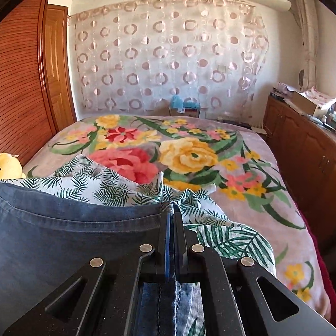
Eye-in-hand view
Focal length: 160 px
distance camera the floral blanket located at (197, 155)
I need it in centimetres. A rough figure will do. 73 centimetres
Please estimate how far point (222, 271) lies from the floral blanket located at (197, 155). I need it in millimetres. 685 millimetres
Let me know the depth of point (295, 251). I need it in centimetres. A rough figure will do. 31 centimetres
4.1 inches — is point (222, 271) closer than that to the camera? Yes
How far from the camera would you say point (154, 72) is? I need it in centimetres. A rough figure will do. 162 centimetres
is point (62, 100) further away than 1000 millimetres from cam Yes
